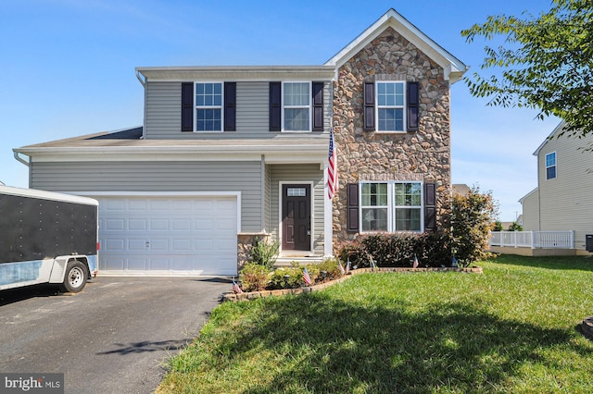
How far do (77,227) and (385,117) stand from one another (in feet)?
31.0

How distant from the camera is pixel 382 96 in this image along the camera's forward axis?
12.6 meters

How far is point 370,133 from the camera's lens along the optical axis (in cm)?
1252

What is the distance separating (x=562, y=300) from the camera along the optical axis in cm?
709

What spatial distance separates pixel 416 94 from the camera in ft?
40.9

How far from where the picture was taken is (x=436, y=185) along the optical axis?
12.4m

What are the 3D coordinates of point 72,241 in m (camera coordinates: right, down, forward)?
(-5.06, 1.02, 8.63)

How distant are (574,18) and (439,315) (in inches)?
181

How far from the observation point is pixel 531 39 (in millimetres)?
5422

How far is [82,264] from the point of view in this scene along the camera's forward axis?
28.8 ft

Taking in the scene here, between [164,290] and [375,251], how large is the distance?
5.82 meters

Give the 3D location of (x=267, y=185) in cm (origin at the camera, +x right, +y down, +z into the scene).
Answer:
(-90, -36, 1175)

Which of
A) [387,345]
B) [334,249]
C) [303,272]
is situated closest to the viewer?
[387,345]

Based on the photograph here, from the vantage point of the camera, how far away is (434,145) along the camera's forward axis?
1251cm

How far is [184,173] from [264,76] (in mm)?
4267

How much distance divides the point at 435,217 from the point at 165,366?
32.2ft

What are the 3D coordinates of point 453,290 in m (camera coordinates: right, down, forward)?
(3.15, 1.89, 7.67)

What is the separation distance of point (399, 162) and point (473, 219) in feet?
9.42

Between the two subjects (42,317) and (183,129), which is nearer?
(42,317)

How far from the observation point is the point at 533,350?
4668 millimetres

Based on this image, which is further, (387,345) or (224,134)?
(224,134)

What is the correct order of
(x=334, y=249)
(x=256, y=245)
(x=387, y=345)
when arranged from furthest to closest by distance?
(x=334, y=249), (x=256, y=245), (x=387, y=345)
